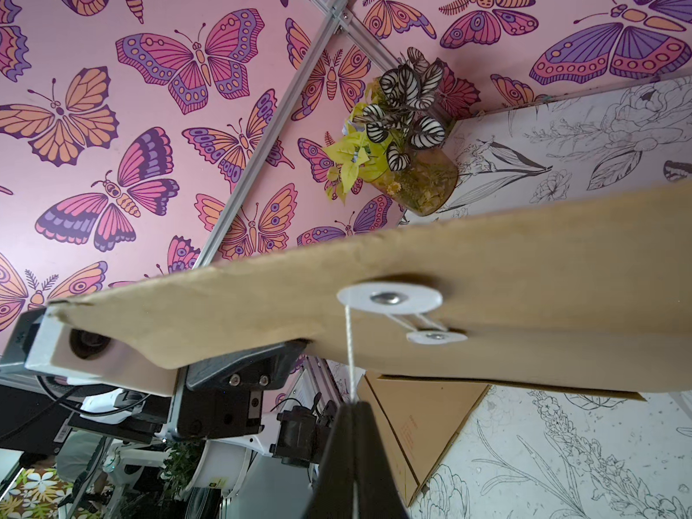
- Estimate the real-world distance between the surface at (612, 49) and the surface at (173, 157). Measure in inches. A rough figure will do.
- About 33 in
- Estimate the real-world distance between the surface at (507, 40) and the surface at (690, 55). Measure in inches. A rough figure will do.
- About 10 in
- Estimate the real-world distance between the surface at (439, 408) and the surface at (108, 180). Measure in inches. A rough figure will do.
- About 31 in
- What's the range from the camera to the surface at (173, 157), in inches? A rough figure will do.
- About 26 in
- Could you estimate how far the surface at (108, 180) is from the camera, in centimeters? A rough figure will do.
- About 64 cm
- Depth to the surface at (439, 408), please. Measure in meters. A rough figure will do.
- About 0.46 m
